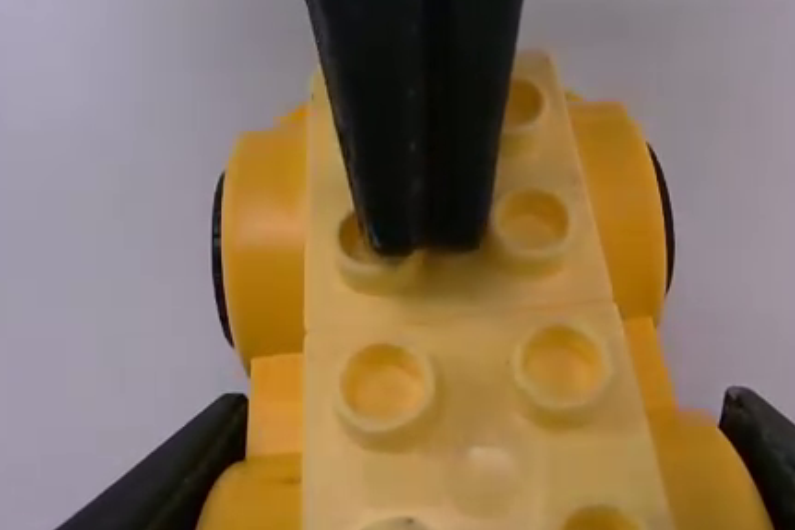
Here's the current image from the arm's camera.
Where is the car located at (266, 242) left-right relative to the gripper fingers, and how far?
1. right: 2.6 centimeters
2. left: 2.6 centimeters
2
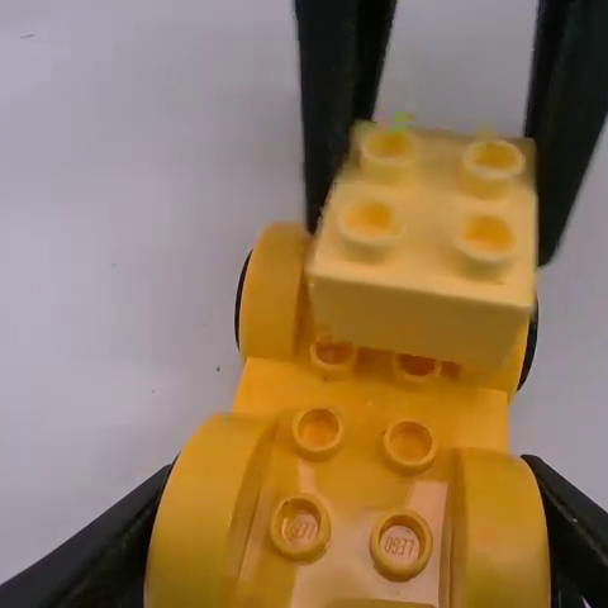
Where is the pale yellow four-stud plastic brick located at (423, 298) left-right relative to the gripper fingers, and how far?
Right: 1.1 centimeters.
